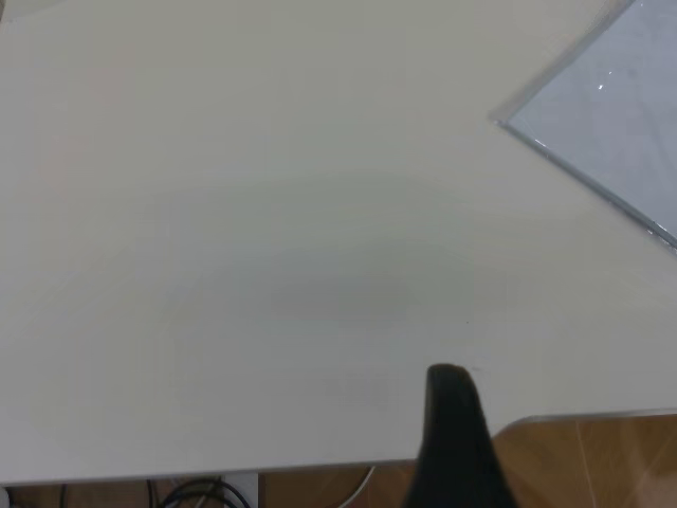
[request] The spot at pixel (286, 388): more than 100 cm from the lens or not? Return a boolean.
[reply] False
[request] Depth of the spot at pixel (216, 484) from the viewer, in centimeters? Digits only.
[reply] 109.3
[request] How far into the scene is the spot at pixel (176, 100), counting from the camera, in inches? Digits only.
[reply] 22.5
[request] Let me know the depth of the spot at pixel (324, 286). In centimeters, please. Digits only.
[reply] 48.8
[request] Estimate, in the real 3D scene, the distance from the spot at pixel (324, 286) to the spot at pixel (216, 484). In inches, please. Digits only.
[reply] 28.7
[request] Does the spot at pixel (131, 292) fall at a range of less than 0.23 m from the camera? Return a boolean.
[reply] False
